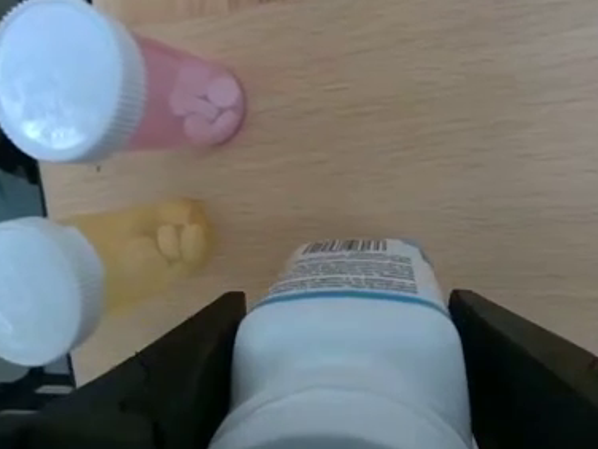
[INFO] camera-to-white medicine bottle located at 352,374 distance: 68 mm
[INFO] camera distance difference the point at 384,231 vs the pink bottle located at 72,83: 53 mm
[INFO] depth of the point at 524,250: 127 mm
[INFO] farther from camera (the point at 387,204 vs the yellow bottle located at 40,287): the point at 387,204
